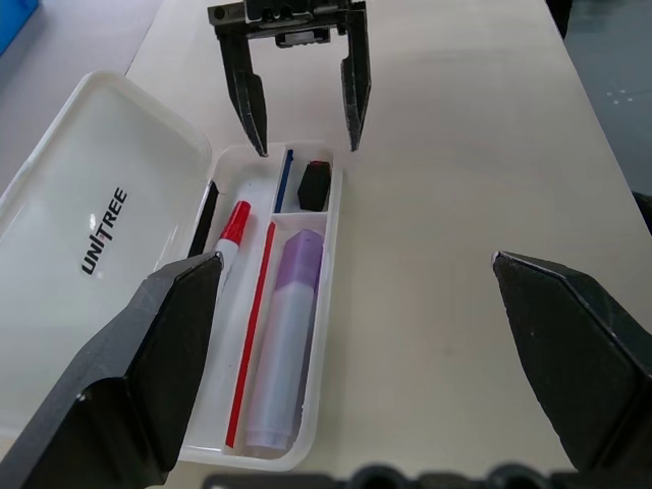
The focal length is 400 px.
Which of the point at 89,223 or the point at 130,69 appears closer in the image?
the point at 89,223

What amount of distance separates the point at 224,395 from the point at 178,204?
12.3 cm

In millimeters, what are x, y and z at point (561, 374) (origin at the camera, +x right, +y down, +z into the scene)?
(45, 25, 76)

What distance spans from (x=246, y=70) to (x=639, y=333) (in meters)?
0.227

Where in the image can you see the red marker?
(227, 249)

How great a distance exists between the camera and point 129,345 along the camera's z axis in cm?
6.4

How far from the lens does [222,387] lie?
0.679 feet

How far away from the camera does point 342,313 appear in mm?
224

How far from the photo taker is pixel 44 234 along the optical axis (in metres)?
0.193

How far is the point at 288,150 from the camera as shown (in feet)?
0.922

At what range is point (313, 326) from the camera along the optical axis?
21.4 centimetres

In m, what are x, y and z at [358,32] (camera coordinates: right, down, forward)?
(0.017, -0.112, 0.209)

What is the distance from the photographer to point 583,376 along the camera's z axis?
0.070 m

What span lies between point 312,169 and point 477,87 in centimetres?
14.6

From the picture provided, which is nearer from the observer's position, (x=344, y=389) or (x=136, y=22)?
(x=344, y=389)

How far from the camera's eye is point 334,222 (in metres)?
0.252

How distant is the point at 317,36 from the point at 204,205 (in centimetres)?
12.5

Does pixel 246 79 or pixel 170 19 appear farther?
pixel 170 19
